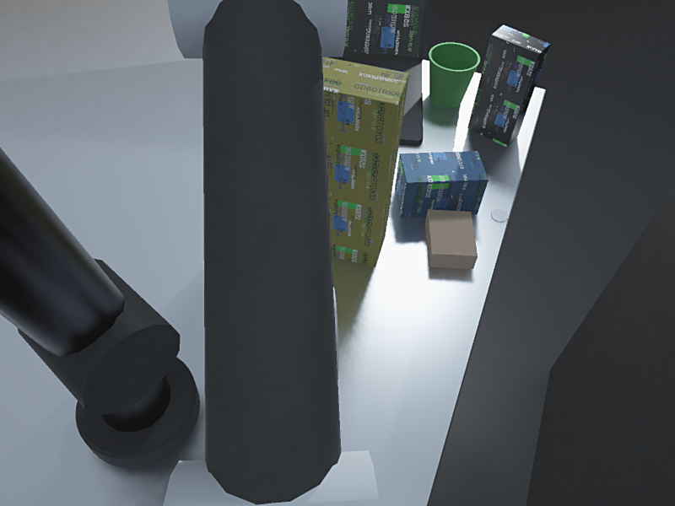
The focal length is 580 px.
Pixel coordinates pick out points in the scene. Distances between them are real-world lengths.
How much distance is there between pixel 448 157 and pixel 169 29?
0.673 metres

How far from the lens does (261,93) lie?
27.9 cm

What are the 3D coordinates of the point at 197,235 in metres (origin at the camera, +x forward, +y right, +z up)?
(0.830, -0.200, 0.025)

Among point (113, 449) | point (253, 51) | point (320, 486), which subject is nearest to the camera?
point (320, 486)

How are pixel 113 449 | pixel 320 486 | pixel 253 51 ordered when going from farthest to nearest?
pixel 113 449 > pixel 253 51 > pixel 320 486

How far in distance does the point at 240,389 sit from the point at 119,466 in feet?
1.457

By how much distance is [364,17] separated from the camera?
3.535 ft

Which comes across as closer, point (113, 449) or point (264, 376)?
point (264, 376)

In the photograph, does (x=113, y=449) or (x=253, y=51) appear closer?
(x=253, y=51)

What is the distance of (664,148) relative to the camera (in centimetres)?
239.5

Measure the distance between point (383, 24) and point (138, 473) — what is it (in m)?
0.861

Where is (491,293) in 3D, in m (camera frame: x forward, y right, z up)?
(1.904, 0.506, -0.132)

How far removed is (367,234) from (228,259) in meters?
0.498

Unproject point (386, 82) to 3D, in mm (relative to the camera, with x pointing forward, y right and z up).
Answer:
(614, 51, 181)

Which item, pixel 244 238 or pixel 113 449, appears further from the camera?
pixel 113 449

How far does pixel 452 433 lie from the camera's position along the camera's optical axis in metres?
1.599

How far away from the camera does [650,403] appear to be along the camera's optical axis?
900 mm

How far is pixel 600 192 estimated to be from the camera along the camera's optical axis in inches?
87.27

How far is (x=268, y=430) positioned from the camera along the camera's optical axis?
9.82 inches

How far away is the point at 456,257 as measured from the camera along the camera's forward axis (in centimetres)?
78.8

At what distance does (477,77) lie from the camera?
1098mm

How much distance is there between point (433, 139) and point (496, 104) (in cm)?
11.6

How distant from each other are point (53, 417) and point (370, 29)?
0.836 metres
